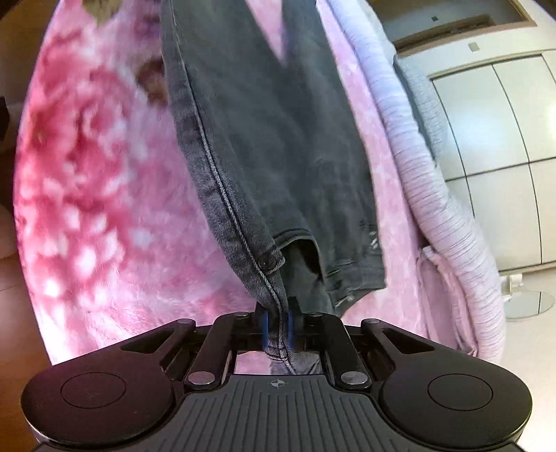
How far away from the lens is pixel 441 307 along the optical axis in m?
0.69

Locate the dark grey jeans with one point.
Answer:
[278, 146]

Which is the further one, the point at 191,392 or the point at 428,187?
the point at 428,187

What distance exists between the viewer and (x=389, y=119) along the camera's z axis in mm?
679

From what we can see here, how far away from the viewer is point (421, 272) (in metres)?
0.69

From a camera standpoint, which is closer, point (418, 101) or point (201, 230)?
point (201, 230)

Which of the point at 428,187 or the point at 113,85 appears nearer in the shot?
the point at 113,85

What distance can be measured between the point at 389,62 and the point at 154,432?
1.01m

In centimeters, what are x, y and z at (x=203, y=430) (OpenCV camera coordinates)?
(-1.4, 3.8, 4.2)

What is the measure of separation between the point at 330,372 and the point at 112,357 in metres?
0.06

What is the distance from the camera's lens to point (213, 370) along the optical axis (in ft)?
0.21

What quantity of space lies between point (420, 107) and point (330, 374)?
93.1cm

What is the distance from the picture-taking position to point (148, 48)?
0.497 ft

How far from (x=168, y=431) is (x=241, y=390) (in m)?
0.02

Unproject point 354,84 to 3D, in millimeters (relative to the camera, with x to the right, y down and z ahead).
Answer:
(218, -422, 573)

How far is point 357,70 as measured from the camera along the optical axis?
2.122 ft

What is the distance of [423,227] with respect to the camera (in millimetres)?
687

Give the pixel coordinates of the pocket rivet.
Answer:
(267, 260)

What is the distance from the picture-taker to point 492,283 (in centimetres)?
56.7
